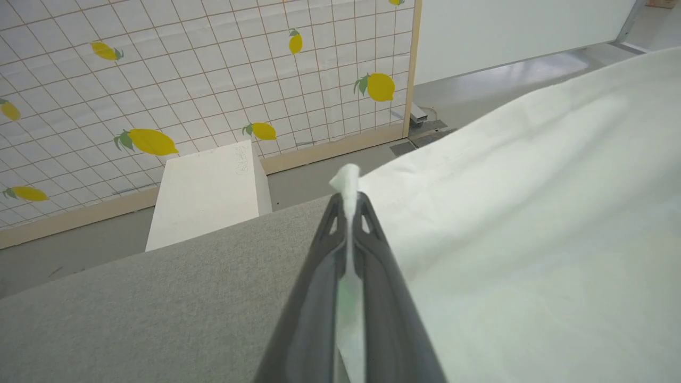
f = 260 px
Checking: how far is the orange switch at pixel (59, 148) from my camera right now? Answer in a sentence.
No orange switch in view, so I can't say.

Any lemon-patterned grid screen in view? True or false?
true

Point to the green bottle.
This photo doesn't show any green bottle.

